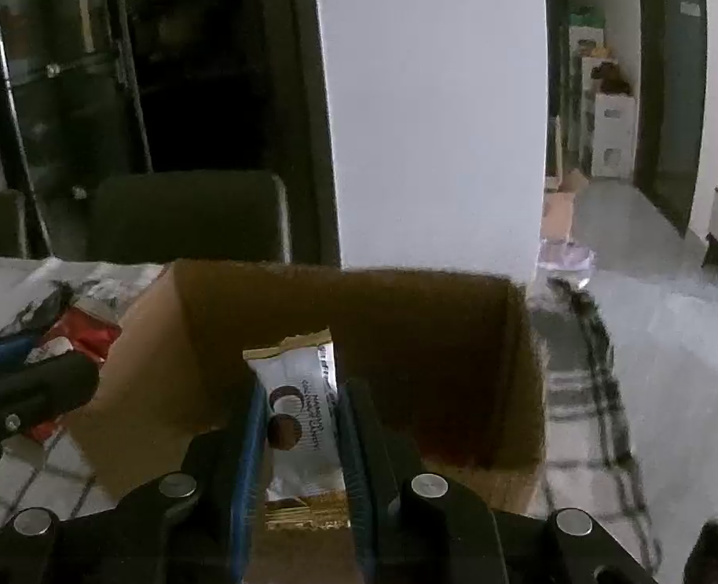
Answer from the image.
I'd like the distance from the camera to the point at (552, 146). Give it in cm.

Looks like 162.2 centimetres.

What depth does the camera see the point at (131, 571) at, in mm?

I'd estimate 56 millimetres.

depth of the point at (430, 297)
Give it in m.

Approximately 0.293 metres.

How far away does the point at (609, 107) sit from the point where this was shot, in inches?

That's 110.2 inches.

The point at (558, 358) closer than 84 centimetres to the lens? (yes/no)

yes

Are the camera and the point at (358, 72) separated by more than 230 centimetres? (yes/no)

no

